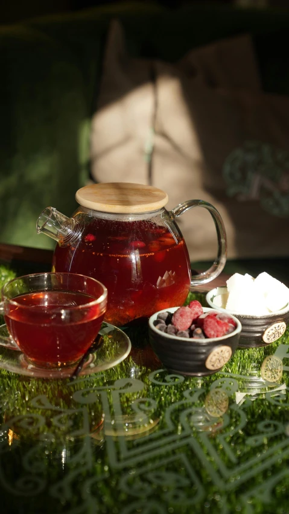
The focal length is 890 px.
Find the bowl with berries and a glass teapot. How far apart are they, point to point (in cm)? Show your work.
Bowl with berries: at (193, 338), depth ≈ 80.3 cm
Glass teapot: at (129, 248), depth ≈ 89.9 cm
Gap across the image ≈ 10.2 cm
Depth gap = 89.9 - 80.3 = 9.6 cm
Total distance = √(gap across the image² + depth gap²) = √(10.2² + 9.6²) = 14.0 cm
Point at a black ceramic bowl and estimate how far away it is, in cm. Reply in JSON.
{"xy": [192, 349], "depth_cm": 80.1}
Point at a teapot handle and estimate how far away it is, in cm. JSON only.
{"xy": [219, 236], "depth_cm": 97.3}
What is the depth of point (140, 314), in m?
0.91
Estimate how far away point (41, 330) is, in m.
0.80
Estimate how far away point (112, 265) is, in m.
0.89
